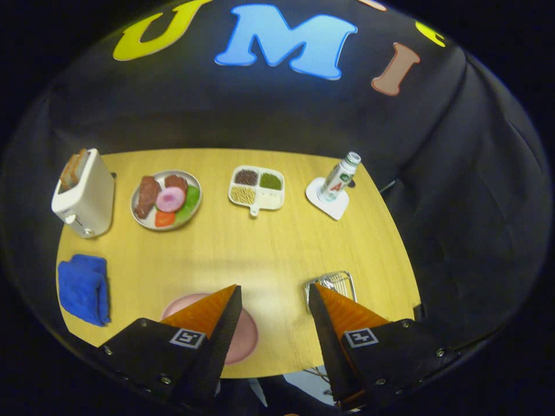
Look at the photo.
### If I'm looking through this camera, how far away is the surface at column 406, row 106?
A) 145.5 centimeters
B) 83.7 centimeters
C) 252.9 centimeters
D) 48.1 centimeters
D

### The surface at column 228, row 133 and the surface at column 295, row 256: which one is nearer to the camera?
A) the surface at column 295, row 256
B) the surface at column 228, row 133
A

### Quick one: depth of the surface at column 137, row 221?
A) 40.0 centimeters
B) 65.8 centimeters
A

### Next: the surface at column 333, row 176 or the surface at column 184, row 288, which is closer to the camera?
A) the surface at column 184, row 288
B) the surface at column 333, row 176
A

### how far away is the surface at column 236, row 156 from the camera in this shot
A) 62.6 centimeters
B) 116.9 centimeters
C) 218.2 centimeters
A

### Can you measure the surface at column 333, row 176 to the surface at column 236, row 156?
A) 34.3 centimeters
B) 21.2 centimeters
A

### Please determine how far apart the surface at column 184, row 288 and the surface at column 406, row 106 are.
A) 236.3 centimeters
B) 152.0 centimeters
C) 97.8 centimeters
C

### What's the 3D distance the surface at column 137, row 221 to the surface at column 228, row 133?
A) 89.6 centimeters
B) 42.1 centimeters
C) 19.8 centimeters
D) 9.3 centimeters
B

